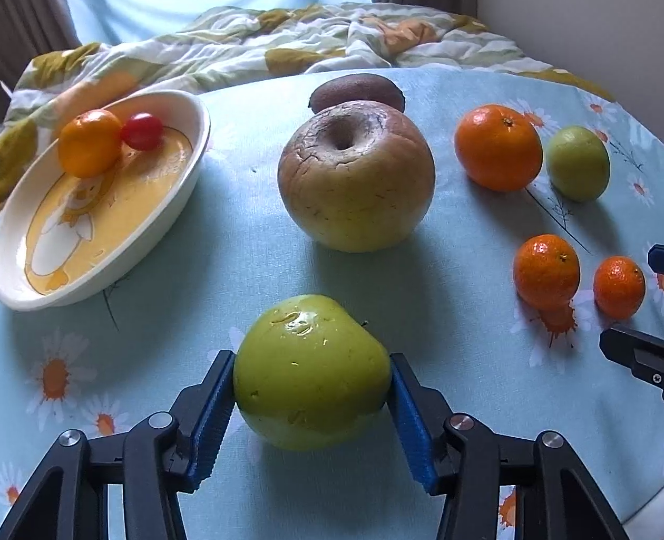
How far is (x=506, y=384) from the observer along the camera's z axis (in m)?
0.13

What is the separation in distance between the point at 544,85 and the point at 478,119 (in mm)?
237

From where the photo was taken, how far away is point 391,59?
0.67m

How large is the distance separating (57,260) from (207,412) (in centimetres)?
18.5

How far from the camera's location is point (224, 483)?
11.1 cm

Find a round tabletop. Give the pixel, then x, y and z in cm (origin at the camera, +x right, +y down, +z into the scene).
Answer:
[192,533], at (-5.9, 11.6, 9.7)

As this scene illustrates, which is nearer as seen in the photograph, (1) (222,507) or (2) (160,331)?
(1) (222,507)

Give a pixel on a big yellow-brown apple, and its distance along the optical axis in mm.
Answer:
(355, 178), 118 mm

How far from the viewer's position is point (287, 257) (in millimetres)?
167

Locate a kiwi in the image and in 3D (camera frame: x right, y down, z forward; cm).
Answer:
(357, 89), at (1.8, -12.0, 19.4)

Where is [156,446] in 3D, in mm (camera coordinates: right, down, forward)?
(-40, 41, 59)

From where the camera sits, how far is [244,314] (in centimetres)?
15.2

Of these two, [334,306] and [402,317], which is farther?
[402,317]

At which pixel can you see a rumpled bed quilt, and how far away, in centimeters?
(325, 44), 69.6 centimeters

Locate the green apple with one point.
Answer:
(310, 370)

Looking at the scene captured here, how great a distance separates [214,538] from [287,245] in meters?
0.15

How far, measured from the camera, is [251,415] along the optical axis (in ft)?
0.31

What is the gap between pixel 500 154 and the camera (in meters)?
0.16

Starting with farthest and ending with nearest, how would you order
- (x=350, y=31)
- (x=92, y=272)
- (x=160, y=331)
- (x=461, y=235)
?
(x=350, y=31) → (x=461, y=235) → (x=160, y=331) → (x=92, y=272)

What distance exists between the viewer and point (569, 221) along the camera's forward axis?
17.5cm

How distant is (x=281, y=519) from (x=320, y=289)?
0.11m

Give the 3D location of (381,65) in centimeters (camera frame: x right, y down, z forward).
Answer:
(9.8, -38.6, 52.4)

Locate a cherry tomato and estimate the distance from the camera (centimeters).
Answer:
(142,132), 19.6 centimeters
